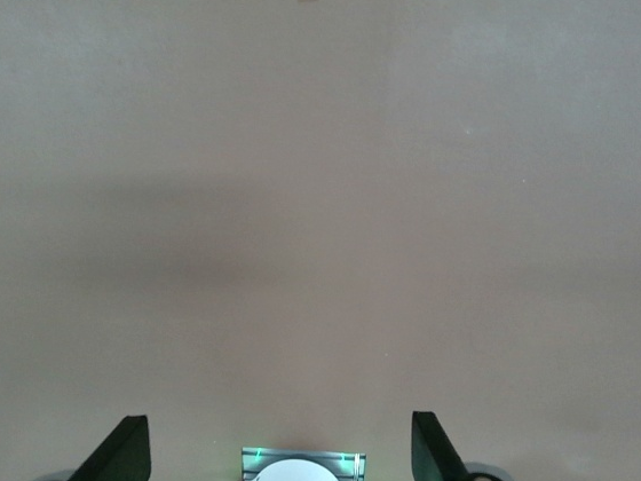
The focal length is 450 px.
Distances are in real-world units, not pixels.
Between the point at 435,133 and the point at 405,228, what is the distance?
4.81 inches

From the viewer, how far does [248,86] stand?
52.9cm

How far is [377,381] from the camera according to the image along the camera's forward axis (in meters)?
0.645

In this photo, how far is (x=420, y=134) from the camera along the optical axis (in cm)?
54.0

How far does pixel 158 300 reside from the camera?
616mm

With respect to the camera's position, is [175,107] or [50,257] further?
[50,257]

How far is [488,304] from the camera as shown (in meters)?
0.604

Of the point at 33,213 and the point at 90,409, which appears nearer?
the point at 33,213

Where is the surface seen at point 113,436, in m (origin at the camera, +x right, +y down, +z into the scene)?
(-0.062, 0.059, 0.130)

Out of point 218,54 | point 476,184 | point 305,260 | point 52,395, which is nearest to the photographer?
point 218,54

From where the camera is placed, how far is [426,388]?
0.646m

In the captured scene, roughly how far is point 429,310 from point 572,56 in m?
0.348

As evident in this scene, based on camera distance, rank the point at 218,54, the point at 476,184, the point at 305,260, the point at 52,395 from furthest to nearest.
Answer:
1. the point at 52,395
2. the point at 305,260
3. the point at 476,184
4. the point at 218,54

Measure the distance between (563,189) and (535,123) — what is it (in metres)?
0.092

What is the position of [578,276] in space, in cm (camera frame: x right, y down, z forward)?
(34.1, 4.8, 58.8)

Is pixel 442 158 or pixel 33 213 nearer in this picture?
pixel 442 158

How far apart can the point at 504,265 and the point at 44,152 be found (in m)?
0.613

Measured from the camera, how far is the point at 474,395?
648mm

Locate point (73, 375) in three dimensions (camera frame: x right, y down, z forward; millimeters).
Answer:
(-376, 205, 658)

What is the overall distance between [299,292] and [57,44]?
423 millimetres

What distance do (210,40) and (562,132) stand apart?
1.408ft

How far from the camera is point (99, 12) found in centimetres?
50.8

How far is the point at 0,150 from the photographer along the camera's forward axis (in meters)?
0.559
